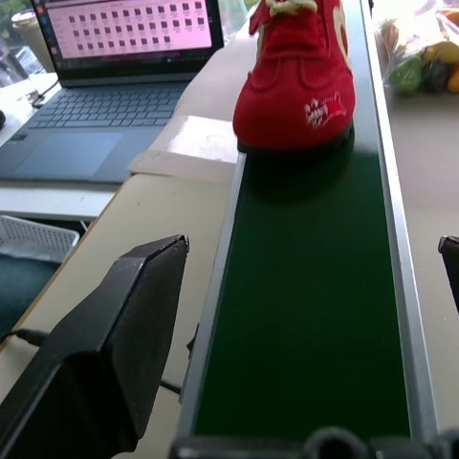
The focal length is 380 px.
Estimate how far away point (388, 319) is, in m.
0.131
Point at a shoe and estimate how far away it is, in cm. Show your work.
Position in the image: (299, 82)
Endpoints: (247, 76), (352, 76)
Span in pixels = 352 − 247 = 105 px
Real span ≈ 5.5 cm
Depth = focal length × real span / span in pixels = 380 × 5.5 / 105 = 19.9 cm
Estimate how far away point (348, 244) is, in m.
0.155
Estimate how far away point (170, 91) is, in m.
0.589
